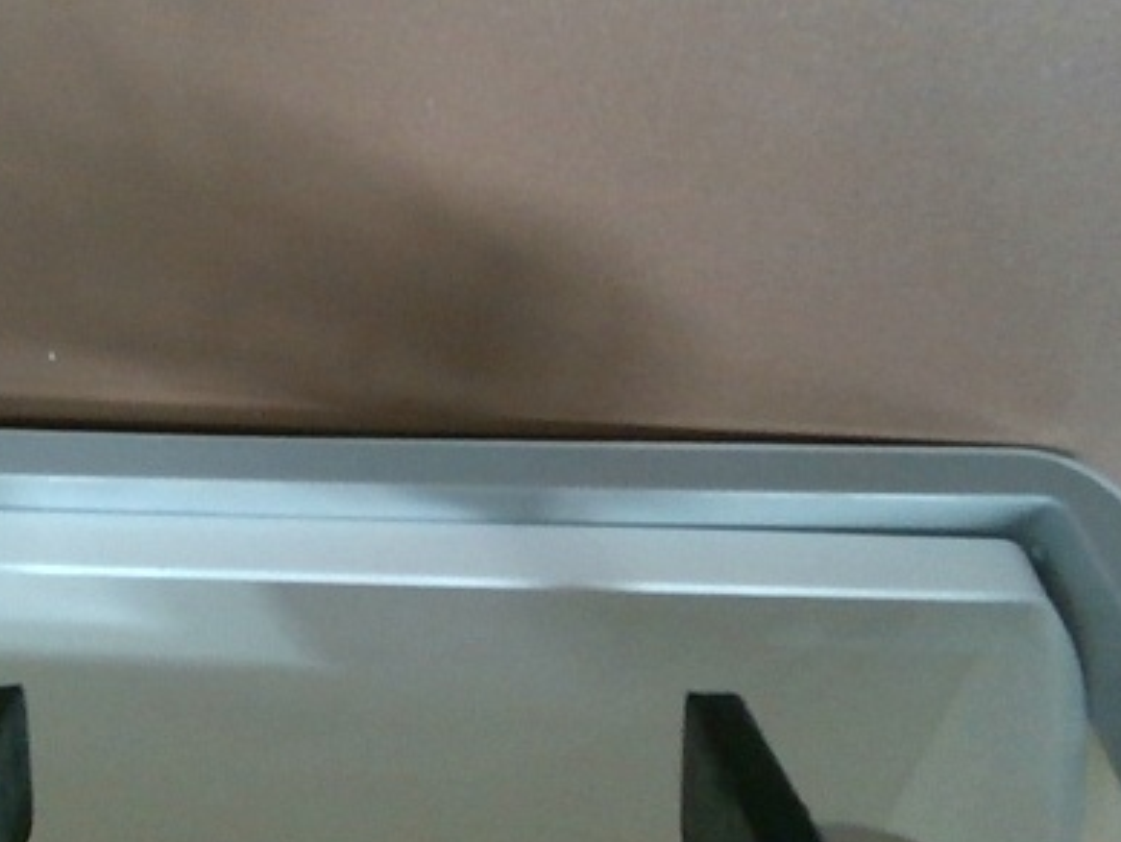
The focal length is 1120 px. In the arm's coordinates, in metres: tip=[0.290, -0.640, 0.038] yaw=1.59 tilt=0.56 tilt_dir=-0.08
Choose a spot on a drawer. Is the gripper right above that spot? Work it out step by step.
Drawer: pixel (358, 569)
Spot straight below the gripper: (370, 634)
Gap right in the picture ≈ -0.001 m
Gap up in the picture ≈ 0.017 m
Picture right, in the arm's axes = (cos(yaw), sin(yaw)) = (cos(1.59), sin(1.59)) = (-0.019, 1.000)
Picture up, in the arm's axes = (-sin(yaw), cos(yaw)) = (-1.000, -0.019)
Move = gap right × picture right + gap up × picture up = -0.001 × (-0.019, 1.000) + 0.017 × (-1.000, -0.019) = (-0.017, -0.001) m
Target = tip + move = (0.290, -0.640) + (-0.017, -0.001) = (0.273, -0.641) m
Distance to move = √((-0.017)² + (-0.001)²) = 0.017 m
Lined up (within 0.02 m)? 0.017 < 0.02, so yes
